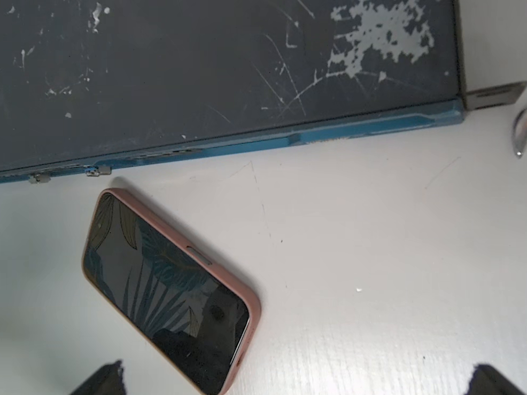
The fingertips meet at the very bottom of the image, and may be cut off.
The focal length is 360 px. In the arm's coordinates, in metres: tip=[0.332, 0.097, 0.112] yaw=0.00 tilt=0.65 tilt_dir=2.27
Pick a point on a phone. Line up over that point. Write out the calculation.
Phone: pixel (176, 295)
Spot straight below the gripper: (383, 287)
Offset right in the picture ≈ -0.136 m
Offset up in the picture ≈ -0.019 m
Picture right, in the arm's axes = (cos(yaw), sin(yaw)) = (cos(0.00), sin(0.00)) = (1.000, 0.000)
Picture up, in the arm's axes = (-sin(yaw), cos(yaw)) = (0.000, 1.000)
Move = offset right × picture right + offset up × picture up = -0.136 × (1.000, 0.000) + (-0.019) × (0.000, 1.000) = (-0.136, -0.019) m
New position = tip + move = (0.332, 0.097) + (-0.136, -0.019) = (0.196, 0.078) m
Length of the move = √((-0.136)² + (-0.019)²) = 0.137 m
Lined up to begin with (within 0.02 m)? 0.137 ≥ 0.02, so no
